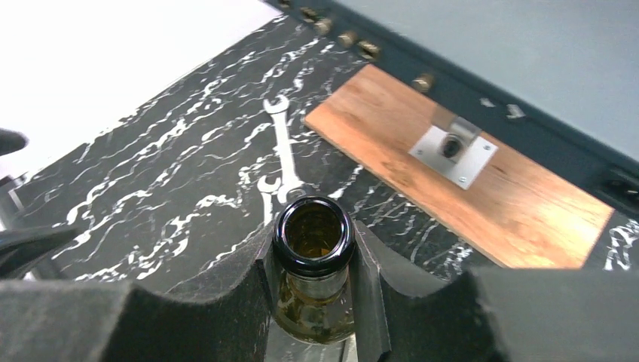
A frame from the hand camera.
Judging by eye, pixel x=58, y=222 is 19.0 inches from the camera.
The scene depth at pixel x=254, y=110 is 22.7 inches.
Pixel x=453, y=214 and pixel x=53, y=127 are 26.8 inches apart.
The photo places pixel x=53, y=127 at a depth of 22.3 inches.
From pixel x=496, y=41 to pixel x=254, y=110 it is 17.3 inches.
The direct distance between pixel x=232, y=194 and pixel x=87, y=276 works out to 8.8 inches.
